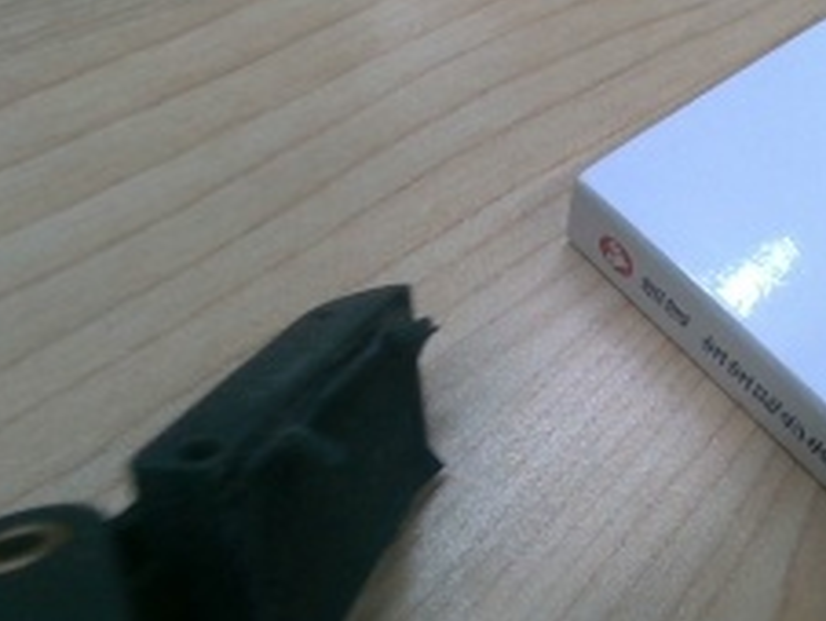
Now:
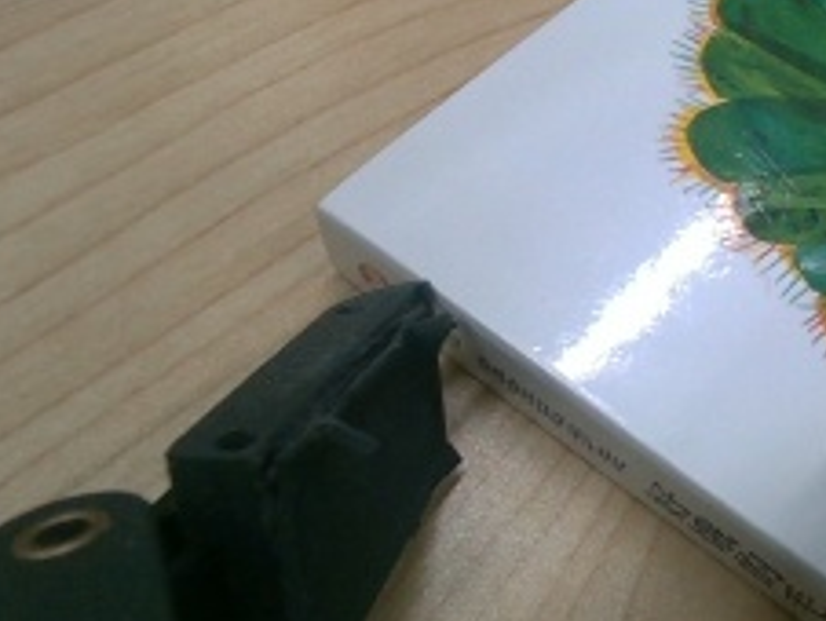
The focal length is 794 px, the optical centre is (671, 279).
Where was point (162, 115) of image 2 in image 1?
[364, 79]
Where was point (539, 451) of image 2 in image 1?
[707, 410]
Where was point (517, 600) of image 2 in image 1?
[689, 545]
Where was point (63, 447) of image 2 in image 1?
hidden
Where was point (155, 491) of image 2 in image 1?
hidden
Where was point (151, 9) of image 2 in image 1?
out of view
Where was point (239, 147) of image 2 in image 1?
[432, 112]
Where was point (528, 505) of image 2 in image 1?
[698, 459]
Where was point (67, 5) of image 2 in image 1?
out of view
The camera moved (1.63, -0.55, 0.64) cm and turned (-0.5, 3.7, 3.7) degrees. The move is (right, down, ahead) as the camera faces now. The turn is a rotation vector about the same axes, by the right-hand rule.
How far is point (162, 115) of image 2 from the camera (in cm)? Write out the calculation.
Same point in image 1: (364, 79)
Lens distortion: small
Without the rotation = (364, 79) rotated by (0.5, -3.7, -3.7) degrees = (290, 88)
Parallax in x = 290 − 162 = 128 px
Pixels from centre = 290 − 671 = -381 px
Depth = (focal length × move right − pixels from centre × move ahead) ÷ parallax = (794 × 1.63 − (-381) × 0.64) ÷ 128 = (1294.22 − (-243.84)) ÷ 128 = 1538.06 ÷ 128 = 12.0 cm
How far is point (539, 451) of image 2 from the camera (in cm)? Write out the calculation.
Same point in image 1: (707, 410)
Lens distortion: small
Without the rotation = (707, 410) rotated by (0.5, -3.7, -3.7) degrees = (664, 402)
Parallax in x = 664 − 539 = 125 px
Pixels from centre = 664 − 671 = -7 px
Depth = (focal length × move right − pixels from centre × move ahead) ÷ parallax = (794 × 1.63 − (-7) × 0.64) ÷ 125 = (1294.22 − (-4.48)) ÷ 125 = 1298.7 ÷ 125 = 10.4 cm
